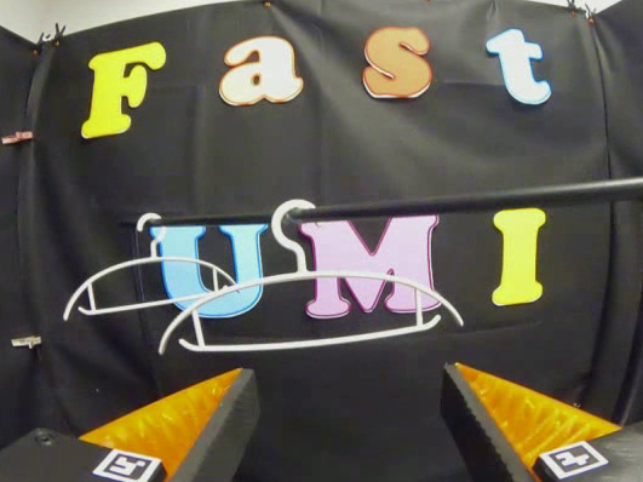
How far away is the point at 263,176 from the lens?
966mm

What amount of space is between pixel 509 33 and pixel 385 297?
1.014m

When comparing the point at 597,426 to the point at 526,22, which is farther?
the point at 526,22

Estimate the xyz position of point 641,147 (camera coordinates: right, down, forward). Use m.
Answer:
(0.961, -0.285, 0.840)

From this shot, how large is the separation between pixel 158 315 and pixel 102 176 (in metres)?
0.460

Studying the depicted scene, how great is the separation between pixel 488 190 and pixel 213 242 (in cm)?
72.7

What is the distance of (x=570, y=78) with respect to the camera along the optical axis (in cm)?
96.6

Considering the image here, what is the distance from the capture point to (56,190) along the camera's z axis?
929 millimetres

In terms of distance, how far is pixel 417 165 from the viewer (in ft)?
3.138

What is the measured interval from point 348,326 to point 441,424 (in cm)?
44.5

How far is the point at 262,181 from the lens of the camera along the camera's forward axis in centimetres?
96.5

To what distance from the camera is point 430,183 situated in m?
0.952

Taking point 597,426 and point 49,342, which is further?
point 49,342

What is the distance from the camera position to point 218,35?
3.157ft

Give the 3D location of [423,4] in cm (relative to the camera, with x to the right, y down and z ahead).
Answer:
(31.9, -84.4, 98.4)

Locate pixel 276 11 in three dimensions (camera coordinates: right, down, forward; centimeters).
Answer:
(-14.7, -77.4, 97.0)

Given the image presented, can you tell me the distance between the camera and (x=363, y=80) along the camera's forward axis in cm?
97.1

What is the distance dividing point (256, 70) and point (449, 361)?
1036 millimetres

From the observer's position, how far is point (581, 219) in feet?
3.042

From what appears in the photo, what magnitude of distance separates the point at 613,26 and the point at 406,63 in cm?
89.8

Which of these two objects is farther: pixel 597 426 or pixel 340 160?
pixel 340 160
